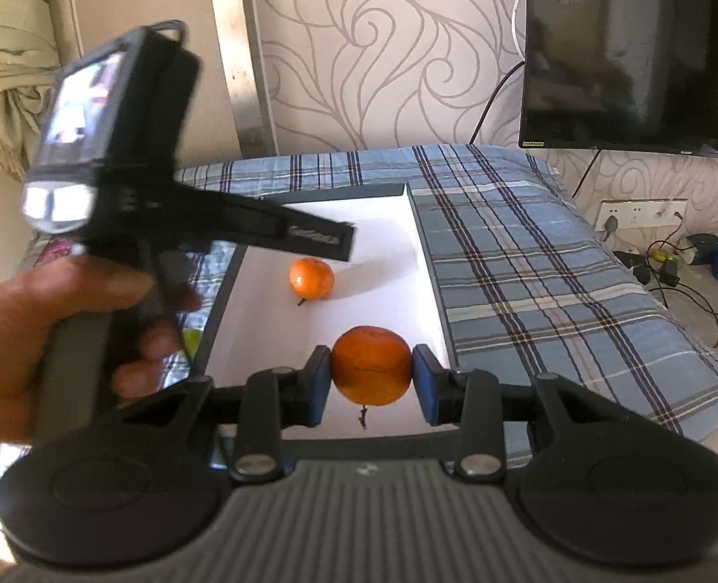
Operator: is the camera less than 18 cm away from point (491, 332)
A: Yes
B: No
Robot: B
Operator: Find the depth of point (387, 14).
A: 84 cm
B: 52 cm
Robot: B
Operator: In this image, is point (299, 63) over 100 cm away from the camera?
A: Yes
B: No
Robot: B
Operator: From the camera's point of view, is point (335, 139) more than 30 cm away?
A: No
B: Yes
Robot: B
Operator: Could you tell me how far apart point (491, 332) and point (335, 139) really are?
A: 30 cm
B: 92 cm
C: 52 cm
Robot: C
